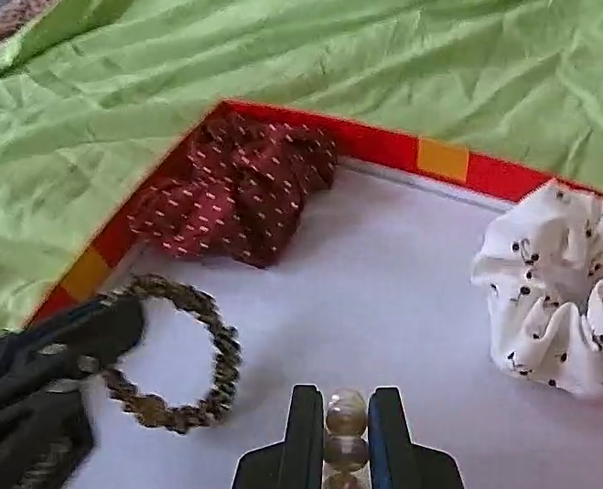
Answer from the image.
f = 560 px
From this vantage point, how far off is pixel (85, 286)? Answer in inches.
Roughly 9.8 in.
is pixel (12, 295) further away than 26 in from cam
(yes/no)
No.
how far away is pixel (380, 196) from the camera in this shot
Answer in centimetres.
Roughly 27.2 cm.
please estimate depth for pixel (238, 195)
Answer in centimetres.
Roughly 24.7 cm.
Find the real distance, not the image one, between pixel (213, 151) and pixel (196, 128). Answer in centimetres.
Roughly 3.2 cm.
